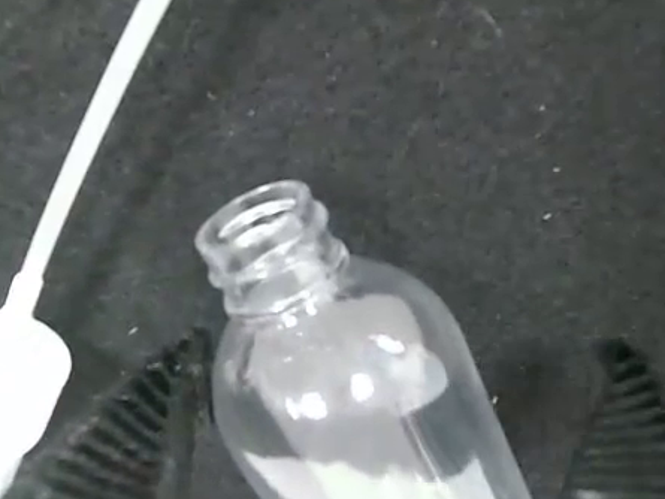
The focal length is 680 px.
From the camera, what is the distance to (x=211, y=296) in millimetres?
128

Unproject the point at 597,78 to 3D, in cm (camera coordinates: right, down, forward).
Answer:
(4.4, -2.9, 11.8)

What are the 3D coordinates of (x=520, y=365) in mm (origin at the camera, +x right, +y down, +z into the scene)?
(39, 24, 142)

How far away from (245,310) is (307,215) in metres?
0.02

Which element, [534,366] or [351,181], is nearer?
[351,181]

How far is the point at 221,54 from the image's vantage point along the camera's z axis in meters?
0.11

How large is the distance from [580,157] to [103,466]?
0.309 ft

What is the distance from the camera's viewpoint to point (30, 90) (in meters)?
0.11

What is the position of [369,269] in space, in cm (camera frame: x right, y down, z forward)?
(0.7, 0.4, 12.2)

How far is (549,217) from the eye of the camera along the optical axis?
12.8 cm

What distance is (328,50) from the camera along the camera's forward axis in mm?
111

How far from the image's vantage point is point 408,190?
4.83 inches

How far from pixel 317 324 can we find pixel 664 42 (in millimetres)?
74

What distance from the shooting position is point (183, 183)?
11.8cm

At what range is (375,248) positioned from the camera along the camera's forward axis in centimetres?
12.7

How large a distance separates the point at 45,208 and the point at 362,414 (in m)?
0.07

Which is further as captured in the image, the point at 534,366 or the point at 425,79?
the point at 534,366

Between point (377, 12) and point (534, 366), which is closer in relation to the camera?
point (377, 12)

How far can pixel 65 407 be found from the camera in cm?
13.5

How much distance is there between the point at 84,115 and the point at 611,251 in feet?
0.33

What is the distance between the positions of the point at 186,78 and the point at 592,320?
9.1 centimetres
